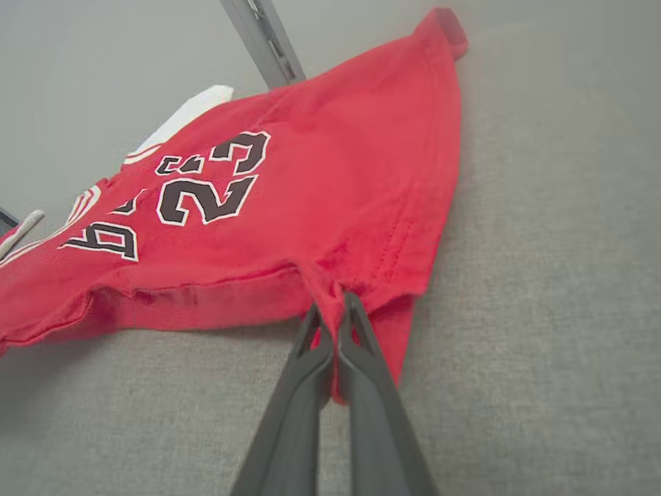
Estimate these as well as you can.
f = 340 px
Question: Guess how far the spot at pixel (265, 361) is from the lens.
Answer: roughly 15.9 centimeters

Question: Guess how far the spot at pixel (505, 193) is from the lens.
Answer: roughly 17.0 centimeters

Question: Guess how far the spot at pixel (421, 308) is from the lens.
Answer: roughly 14.4 centimeters

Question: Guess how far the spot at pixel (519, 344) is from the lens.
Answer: roughly 11.9 centimeters

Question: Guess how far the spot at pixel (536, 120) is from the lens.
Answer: roughly 20.1 centimeters

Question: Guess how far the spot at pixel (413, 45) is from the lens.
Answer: roughly 25.5 centimeters

